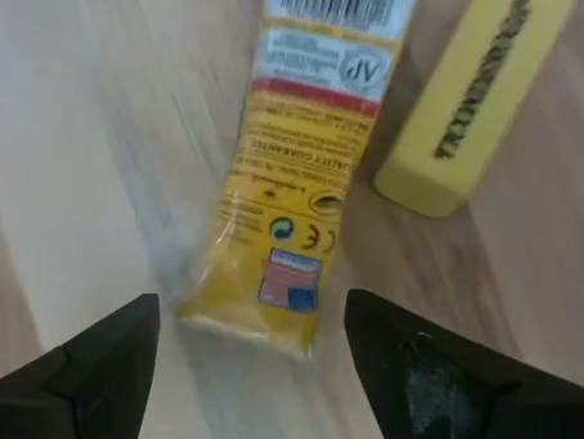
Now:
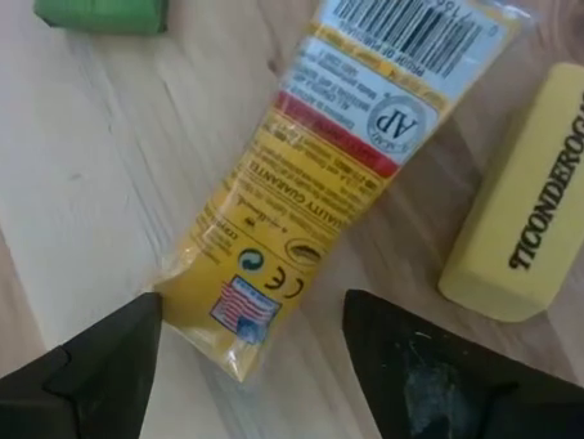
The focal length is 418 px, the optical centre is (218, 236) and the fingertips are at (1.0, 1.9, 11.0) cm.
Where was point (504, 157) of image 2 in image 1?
[436, 62]
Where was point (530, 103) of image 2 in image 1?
[462, 12]
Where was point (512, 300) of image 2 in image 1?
[437, 192]
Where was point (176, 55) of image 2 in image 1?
out of view
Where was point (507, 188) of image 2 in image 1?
[438, 88]
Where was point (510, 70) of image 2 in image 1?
out of view
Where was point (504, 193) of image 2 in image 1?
[435, 93]
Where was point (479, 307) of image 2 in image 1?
[408, 202]
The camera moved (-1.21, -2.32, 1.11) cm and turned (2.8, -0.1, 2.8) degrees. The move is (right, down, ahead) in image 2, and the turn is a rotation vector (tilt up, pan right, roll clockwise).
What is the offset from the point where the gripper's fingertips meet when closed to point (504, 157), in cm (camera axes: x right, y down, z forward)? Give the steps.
Same point in image 1: (436, 62)
Lens distortion: small
Corrected for the turn = (436, 62) rotated by (-2.8, 0.1, -2.8) degrees = (425, 75)
Disparity in y = 75 - 157 = -82 px
Pixels from centre = 75 - 236 = -161 px
Depth = (focal length · move down - pixels from centre · move ahead) / disparity = (418 · (-2.32) - (-161) · 1.11) / (-82) = (-969.76 - (-178.71)) / (-82) = -791.05 / (-82) = 9.6 cm
Right of the camera = (x - centre x) · depth / focal length = (504 - 218) · 9.6 / 418 = 6.6 cm
Down from the camera = (y - centre y) · depth / focal length = (157 - 236) · 9.6 / 418 = -1.8 cm
Offset = (right, down, depth) - fingertips = (6.6, -1.8, 9.6) - (1.0, 1.9, 11.0) = (5.6, -3.7, -1.4) cm
Would the fingertips close on that exact spot? no
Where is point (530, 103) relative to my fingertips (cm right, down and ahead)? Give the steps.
Same point in image 1: (462, 12)
Lens distortion: small
Corrected for the turn = (462, 12) rotated by (-2.8, 0.1, -2.8) degrees = (446, 26)
Disparity in x = 446 - 530 = -84 px
Pixels from centre = 446 - 218 = 228 px
Depth = (focal length · move right - pixels from centre · move ahead) / disparity = (418 · (-1.21) - 228 · 1.11) / (-84) = (-505.78 - 253.08) / (-84) = -758.86 / (-84) = 9.0 cm
Right of the camera = (x - centre x) · depth / focal length = (530 - 218) · 9.0 / 418 = 6.7 cm
Down from the camera = (y - centre y) · depth / focal length = (103 - 236) · 9.0 / 418 = -2.9 cm
Offset = (right, down, depth) - fingertips = (6.7, -2.9, 9.0) - (1.0, 1.9, 11.0) = (5.7, -4.8, -2.0) cm
Would the fingertips close on that exact spot? no
